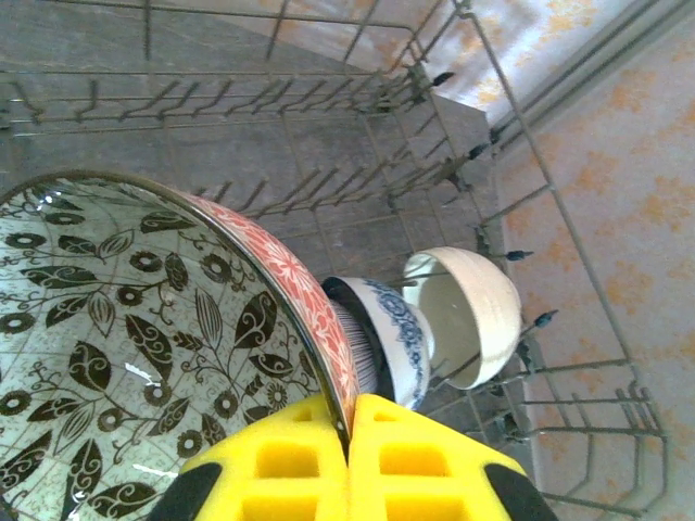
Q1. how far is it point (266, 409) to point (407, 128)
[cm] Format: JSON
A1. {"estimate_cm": 45.2}

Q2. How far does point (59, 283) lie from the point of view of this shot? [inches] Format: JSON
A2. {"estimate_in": 4.9}

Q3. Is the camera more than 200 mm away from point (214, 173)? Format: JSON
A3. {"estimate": true}

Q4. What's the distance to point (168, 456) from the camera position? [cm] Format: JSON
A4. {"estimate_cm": 14.3}

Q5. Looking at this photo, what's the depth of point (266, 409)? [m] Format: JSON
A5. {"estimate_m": 0.140}

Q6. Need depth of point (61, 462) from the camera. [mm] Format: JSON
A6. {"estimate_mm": 130}

